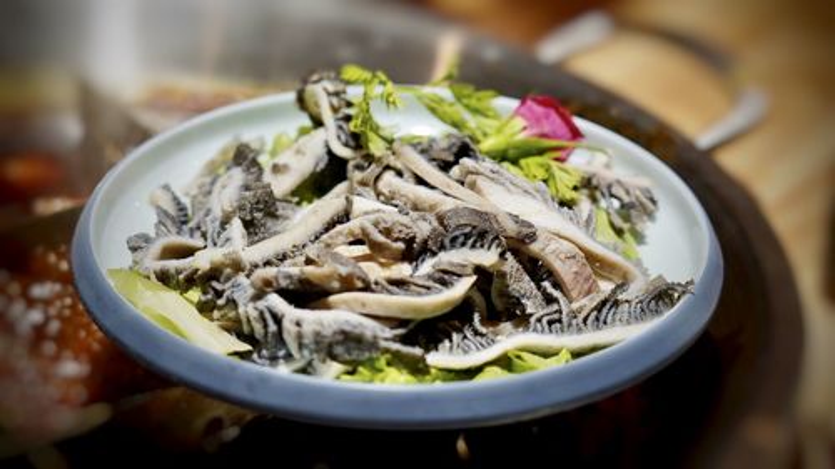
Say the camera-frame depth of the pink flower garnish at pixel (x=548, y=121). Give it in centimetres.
56cm.
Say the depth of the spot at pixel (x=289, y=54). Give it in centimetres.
71cm.
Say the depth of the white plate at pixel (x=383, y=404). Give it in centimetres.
39cm.
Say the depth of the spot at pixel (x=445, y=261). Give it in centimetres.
43cm.
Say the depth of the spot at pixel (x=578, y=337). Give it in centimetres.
43cm.
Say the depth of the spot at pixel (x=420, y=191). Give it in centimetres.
48cm.
